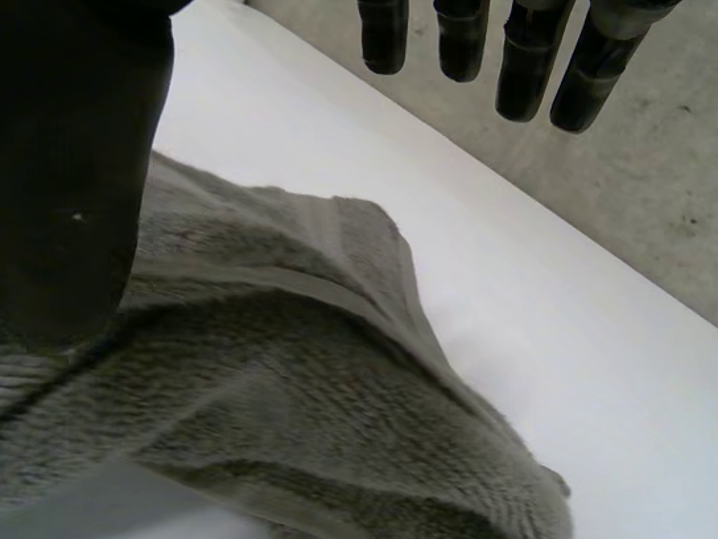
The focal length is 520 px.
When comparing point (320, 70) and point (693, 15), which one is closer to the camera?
point (693, 15)

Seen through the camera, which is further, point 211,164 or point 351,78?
point 351,78

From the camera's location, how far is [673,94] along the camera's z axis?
0.539 metres

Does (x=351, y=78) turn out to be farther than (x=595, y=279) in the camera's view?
Yes

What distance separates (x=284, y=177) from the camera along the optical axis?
499mm

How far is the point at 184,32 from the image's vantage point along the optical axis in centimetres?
65.5

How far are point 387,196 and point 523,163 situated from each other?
22.6cm

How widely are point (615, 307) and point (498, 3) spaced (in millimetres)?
395

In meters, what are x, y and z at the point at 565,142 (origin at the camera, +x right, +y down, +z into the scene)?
(0.247, -0.152, 0.618)

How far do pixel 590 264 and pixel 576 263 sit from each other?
22 millimetres

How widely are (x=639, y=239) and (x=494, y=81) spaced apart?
262 millimetres

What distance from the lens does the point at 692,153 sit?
53.9 centimetres

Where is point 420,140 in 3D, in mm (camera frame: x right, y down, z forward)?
(78, -165, 664)

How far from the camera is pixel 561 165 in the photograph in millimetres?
626

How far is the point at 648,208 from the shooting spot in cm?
57.3

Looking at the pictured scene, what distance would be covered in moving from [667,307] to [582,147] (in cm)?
20.3

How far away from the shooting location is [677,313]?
53.9 cm

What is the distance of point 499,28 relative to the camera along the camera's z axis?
25.22 inches

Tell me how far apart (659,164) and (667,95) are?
71 mm

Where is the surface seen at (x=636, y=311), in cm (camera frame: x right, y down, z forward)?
(27.8, 4.2, 51.8)

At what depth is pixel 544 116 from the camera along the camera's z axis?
62.8 centimetres
